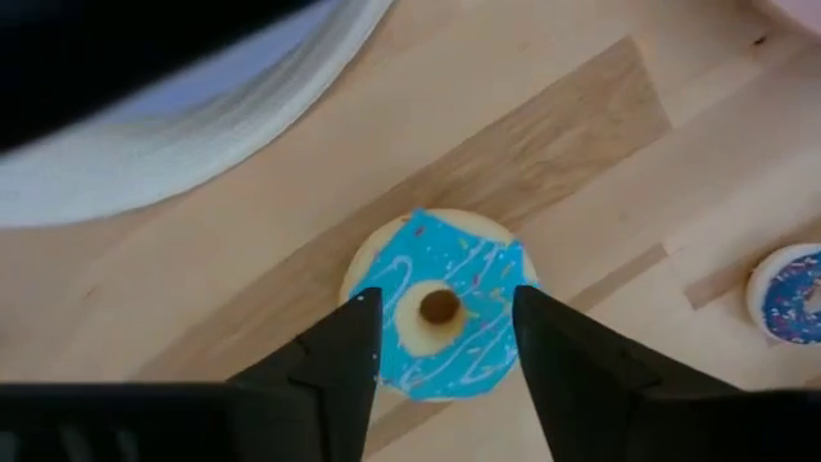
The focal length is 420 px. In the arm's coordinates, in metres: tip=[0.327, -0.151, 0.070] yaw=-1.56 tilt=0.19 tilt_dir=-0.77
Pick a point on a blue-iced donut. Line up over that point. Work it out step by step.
Blue-iced donut: at (439, 302)
Going straight down, the gripper lands at: (422, 257)
Error right in the image ≈ 0.009 m
Error up in the image ≈ -0.021 m
Image right, in the arm's axes = (cos(yaw), sin(yaw)) = (cos(-1.56), sin(-1.56)) = (0.011, -1.000)
Image up, in the arm's axes = (-sin(yaw), cos(yaw)) = (1.000, 0.011)
Move = error right × image right + error up × image up = 0.009 × (0.011, -1.000) + (-0.021) × (1.000, 0.011) = (-0.021, -0.009) m
Goal = tip + move = (0.327, -0.151) + (-0.021, -0.009) = (0.306, -0.160) m
Length of the move = √((-0.021)² + (-0.009)²) = 0.023 m
Lined up before the move (within 0.02 m)? 0.023 ≥ 0.02, so no
